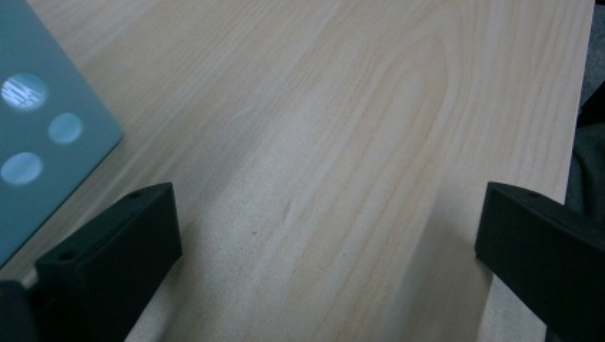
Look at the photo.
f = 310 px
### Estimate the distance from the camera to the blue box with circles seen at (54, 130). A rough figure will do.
9 centimeters.

